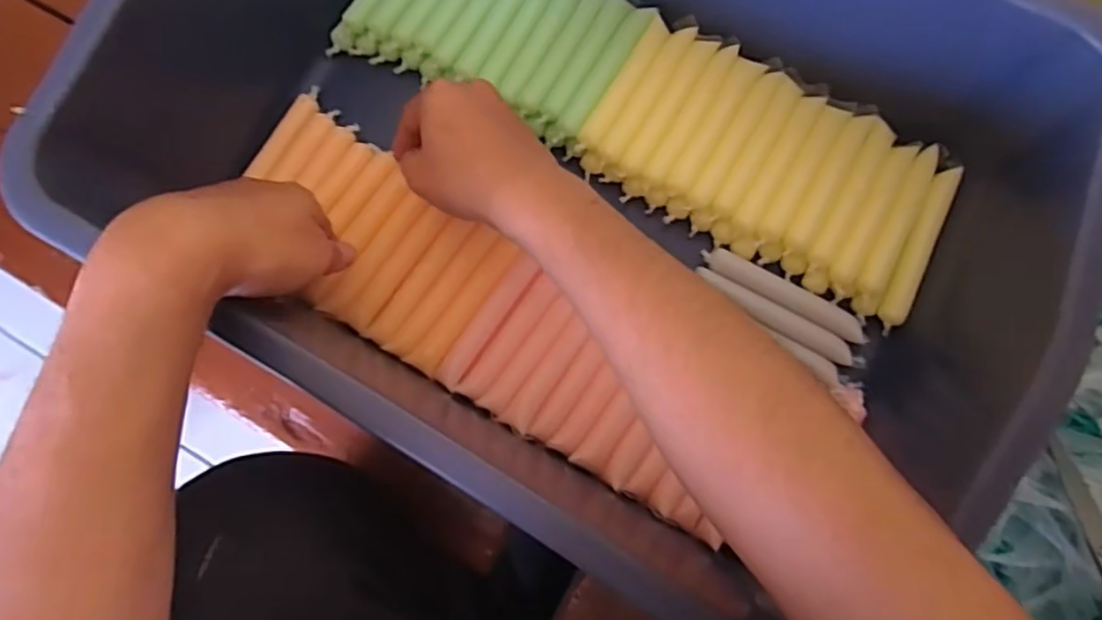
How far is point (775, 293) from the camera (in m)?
0.441
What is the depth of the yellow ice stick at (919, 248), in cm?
44.9
